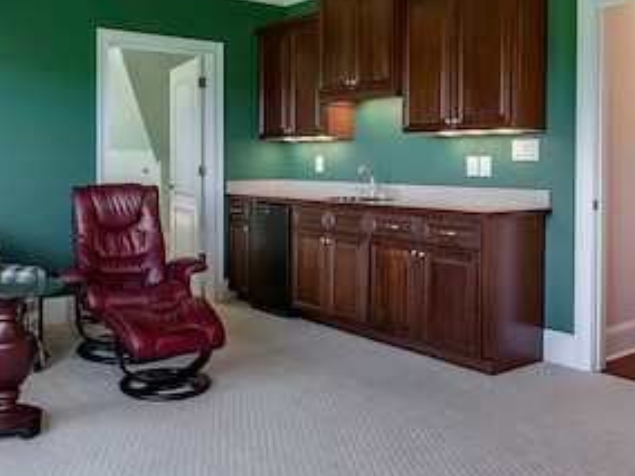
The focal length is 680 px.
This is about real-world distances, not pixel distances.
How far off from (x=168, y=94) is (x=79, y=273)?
324cm

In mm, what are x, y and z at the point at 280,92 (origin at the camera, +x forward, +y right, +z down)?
(5620, -322, -1233)

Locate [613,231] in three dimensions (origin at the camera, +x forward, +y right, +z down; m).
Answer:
(4.39, 1.76, -0.07)

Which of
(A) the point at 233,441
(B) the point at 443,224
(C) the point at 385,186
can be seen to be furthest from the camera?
(C) the point at 385,186

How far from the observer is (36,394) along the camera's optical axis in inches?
135

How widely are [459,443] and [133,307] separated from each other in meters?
1.72

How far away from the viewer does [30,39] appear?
14.3 feet

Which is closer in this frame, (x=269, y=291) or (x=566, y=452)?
(x=566, y=452)

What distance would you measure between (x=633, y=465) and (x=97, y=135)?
372cm

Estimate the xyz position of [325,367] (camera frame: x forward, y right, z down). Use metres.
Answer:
(4.05, 0.02, 0.72)

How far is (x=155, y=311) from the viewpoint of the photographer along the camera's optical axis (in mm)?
3572

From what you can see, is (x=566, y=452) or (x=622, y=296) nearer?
(x=566, y=452)

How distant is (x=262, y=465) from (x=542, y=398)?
1.62 metres

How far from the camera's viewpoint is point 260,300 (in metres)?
5.37

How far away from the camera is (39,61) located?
14.5ft

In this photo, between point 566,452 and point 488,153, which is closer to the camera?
point 566,452

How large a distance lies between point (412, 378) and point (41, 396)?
6.46 ft

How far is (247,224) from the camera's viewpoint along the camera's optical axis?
549 cm

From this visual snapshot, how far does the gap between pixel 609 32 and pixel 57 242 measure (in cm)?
381

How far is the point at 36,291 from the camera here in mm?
2872

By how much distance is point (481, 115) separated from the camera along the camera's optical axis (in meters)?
4.22

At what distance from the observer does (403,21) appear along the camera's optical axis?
14.9 feet

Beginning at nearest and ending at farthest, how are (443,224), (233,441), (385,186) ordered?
(233,441), (443,224), (385,186)
